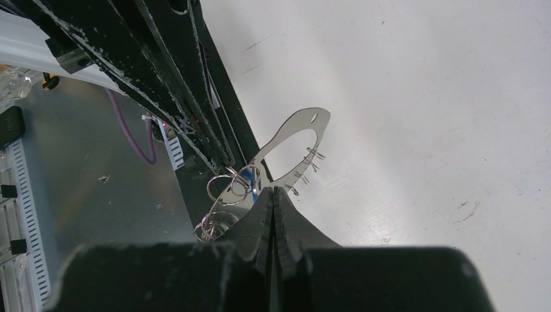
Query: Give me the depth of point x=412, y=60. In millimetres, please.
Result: I'd say 430 millimetres.
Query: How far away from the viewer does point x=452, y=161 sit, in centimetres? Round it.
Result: Around 39 centimetres.
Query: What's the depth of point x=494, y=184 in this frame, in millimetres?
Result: Roughly 376 millimetres.
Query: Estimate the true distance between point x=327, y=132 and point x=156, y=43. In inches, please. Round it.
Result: roughly 14 inches
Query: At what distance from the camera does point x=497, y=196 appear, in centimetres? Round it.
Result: Maybe 37 centimetres.
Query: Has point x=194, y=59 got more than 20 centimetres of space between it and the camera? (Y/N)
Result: N.
